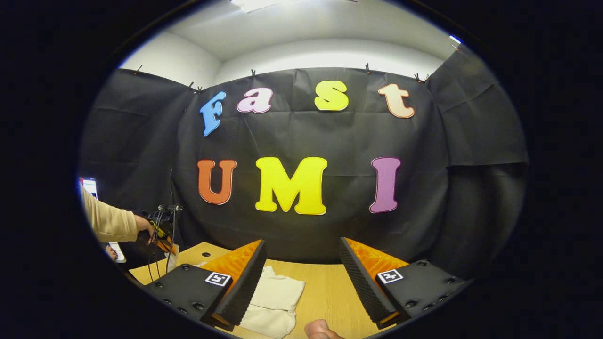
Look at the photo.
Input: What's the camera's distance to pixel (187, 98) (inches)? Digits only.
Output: 30
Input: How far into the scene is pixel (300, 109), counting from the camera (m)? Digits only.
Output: 0.75
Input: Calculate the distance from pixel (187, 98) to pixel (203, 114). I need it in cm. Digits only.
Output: 29
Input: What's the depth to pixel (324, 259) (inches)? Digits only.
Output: 28
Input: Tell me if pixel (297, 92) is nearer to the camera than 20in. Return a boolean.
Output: False
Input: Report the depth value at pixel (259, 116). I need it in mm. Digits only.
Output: 780
